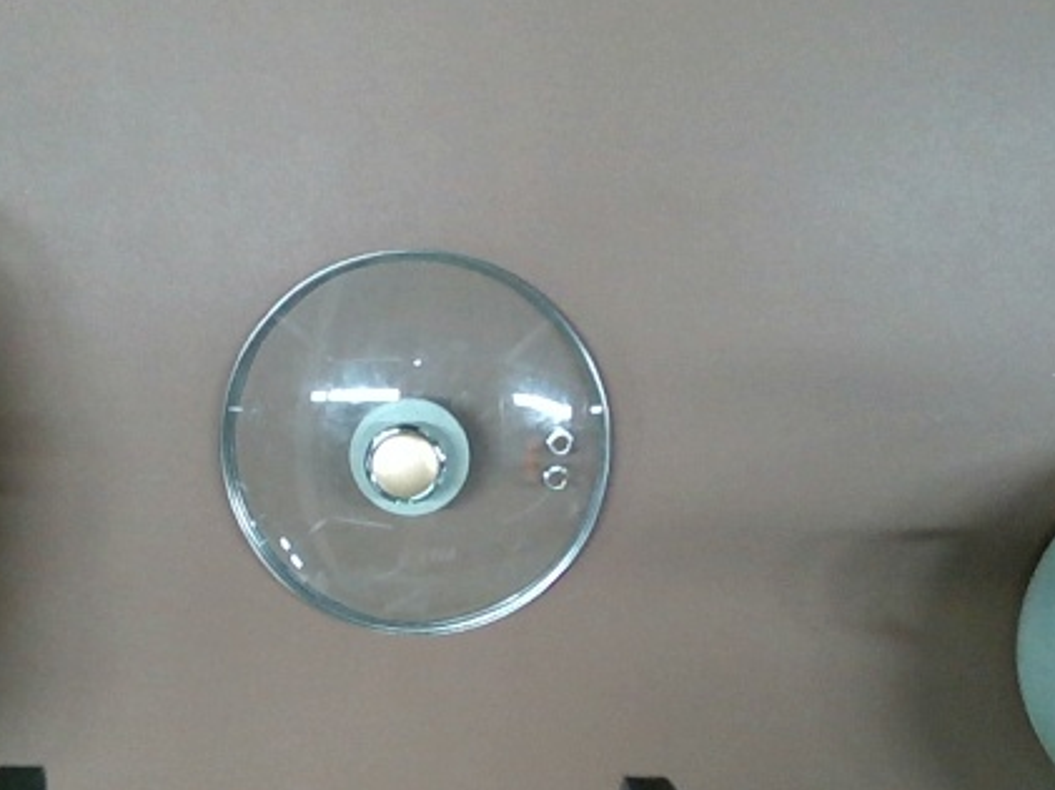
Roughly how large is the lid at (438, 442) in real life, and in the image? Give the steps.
True size ≈ 23.8 cm
Endpoints: (224, 442), (607, 442)
Size in the image = 607 - 224 = 383 px
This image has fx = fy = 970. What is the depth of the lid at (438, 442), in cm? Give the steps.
Distance from the camera = focal length × true size / size in the image = 970 × 23.8 / 383 = 60.3 cm
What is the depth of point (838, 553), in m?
0.590
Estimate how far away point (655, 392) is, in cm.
58.4
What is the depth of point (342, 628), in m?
0.632
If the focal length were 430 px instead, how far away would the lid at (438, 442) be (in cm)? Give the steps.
Distance from the camera = focal length × true size / size in the image = 430 × 23.8 / 383 = 26.7 cm
